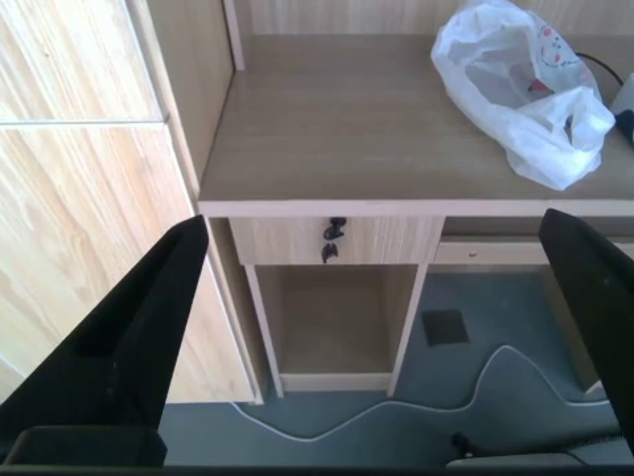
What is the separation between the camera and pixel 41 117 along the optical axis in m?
0.448

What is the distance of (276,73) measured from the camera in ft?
2.380

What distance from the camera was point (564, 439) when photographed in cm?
97.7

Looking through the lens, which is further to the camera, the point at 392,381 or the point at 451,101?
the point at 392,381

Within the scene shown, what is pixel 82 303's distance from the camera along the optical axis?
68.4cm

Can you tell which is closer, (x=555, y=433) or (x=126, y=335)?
(x=126, y=335)

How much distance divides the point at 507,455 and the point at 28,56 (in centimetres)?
111.2

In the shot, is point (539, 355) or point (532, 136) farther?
point (539, 355)

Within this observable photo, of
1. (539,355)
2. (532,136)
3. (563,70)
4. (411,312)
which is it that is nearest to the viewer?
(532,136)

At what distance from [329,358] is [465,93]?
0.641 m

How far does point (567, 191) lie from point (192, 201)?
471 mm

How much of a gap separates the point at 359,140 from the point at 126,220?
326 millimetres

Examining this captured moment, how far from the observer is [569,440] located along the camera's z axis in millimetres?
975

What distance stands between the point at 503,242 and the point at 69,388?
61.7 centimetres

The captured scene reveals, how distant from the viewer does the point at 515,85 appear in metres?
0.674

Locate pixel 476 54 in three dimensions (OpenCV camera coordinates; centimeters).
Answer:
(26.0, -29.8, 70.2)

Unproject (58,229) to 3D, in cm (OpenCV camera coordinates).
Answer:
(-33.0, -1.1, 56.5)

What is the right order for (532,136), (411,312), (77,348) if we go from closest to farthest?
(77,348) → (532,136) → (411,312)

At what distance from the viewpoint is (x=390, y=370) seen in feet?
3.148

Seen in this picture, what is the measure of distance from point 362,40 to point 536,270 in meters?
0.852

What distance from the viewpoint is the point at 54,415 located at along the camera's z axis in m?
0.072

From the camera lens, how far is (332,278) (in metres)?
1.119

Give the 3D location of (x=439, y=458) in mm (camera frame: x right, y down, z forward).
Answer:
(278, 500, 967)
